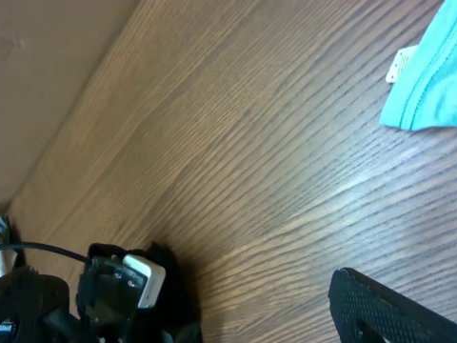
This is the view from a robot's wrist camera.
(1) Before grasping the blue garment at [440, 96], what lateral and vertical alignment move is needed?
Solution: Aligning the claw with the blue garment in the gripper frame takes 16.8 centimeters right and 3.1 centimeters up.
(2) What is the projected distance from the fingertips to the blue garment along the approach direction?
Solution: The forward distance from the fingertips along the tool axis to the blue garment is 13.4 centimeters.
